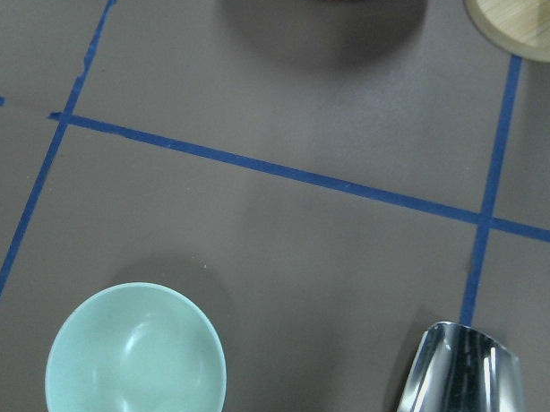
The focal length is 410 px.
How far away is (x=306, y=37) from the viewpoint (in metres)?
0.399

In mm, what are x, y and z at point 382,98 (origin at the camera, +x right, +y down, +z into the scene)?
(98, -99, 380)

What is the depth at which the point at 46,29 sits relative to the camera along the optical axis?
1.405 feet

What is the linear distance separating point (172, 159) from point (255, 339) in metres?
0.179

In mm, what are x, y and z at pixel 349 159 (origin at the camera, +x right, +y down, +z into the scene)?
(67, -41, 371)

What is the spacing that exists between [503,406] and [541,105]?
0.829 ft

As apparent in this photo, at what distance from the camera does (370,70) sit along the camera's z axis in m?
0.387

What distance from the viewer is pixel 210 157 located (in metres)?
0.382

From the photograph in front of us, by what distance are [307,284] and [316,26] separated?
245mm

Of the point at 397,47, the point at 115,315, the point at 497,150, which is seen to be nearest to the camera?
the point at 115,315

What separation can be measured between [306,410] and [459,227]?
0.196m

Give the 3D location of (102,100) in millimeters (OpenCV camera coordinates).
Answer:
(-169, -103, 405)

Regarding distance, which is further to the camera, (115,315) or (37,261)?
(37,261)

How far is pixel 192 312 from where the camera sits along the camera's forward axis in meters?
0.332

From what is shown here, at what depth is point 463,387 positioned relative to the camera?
0.306 metres

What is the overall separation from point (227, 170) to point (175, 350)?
16.3 centimetres

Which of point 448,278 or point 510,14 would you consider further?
point 510,14

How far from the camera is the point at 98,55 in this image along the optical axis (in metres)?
0.416

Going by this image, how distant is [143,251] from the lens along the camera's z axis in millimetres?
370

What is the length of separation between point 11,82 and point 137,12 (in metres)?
0.147

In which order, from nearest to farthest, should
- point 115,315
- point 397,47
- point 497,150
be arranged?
1. point 115,315
2. point 497,150
3. point 397,47

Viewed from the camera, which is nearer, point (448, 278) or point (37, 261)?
point (448, 278)

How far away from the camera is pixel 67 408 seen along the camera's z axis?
0.316m
